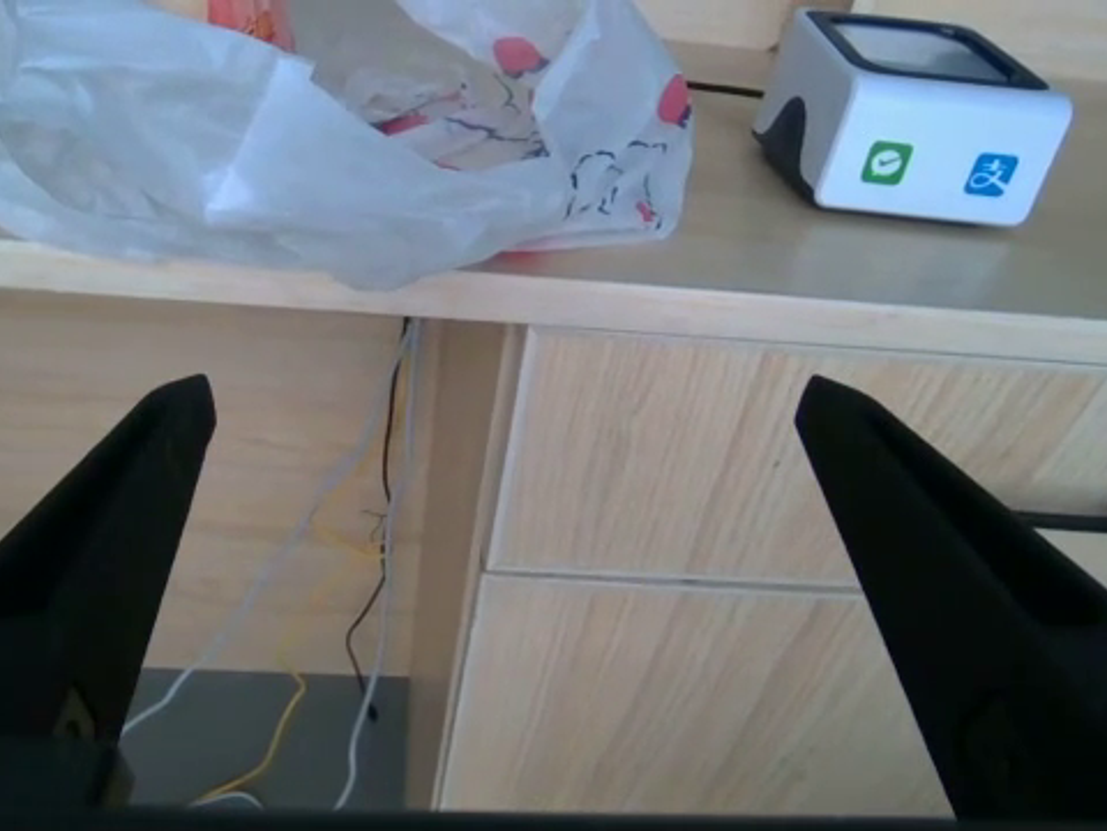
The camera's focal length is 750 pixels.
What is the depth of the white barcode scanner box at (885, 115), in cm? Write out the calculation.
Real size ≈ 13.4 cm
Endpoints: (762, 102), (1064, 135)
Apparent size = √((1064 − 762)² + (135 − 102)²) = 304 px
Distance = focal length × real size ÷ apparent size = 750 × 13.4 ÷ 304 = 33.1 cm
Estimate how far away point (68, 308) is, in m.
0.800
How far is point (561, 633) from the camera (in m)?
0.397
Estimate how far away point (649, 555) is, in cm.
36.5
